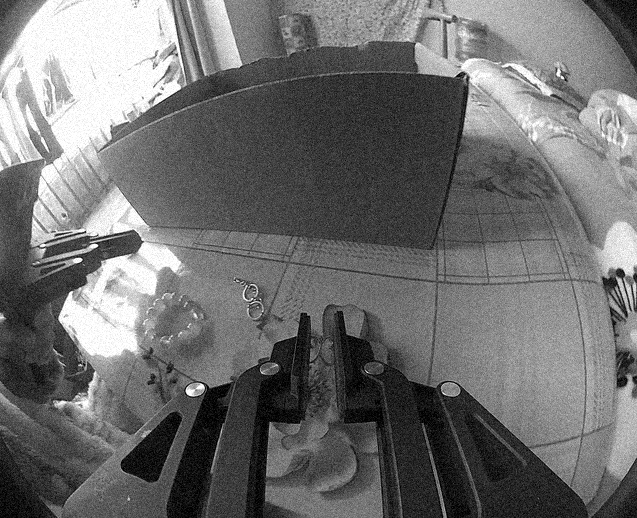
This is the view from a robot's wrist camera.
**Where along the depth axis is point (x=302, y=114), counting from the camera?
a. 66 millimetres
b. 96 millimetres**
b

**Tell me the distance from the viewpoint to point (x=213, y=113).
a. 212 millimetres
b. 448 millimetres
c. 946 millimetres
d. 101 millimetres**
d

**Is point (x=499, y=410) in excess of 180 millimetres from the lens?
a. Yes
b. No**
b

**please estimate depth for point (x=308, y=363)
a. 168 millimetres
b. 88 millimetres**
b

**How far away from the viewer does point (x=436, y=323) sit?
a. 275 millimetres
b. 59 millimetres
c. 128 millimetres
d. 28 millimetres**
c

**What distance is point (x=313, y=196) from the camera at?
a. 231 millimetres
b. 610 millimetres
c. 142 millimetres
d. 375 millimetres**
c

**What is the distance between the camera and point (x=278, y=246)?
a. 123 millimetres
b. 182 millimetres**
b

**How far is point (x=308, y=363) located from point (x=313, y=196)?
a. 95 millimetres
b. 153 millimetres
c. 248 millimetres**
a

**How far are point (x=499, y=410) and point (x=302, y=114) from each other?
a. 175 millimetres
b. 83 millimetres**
a

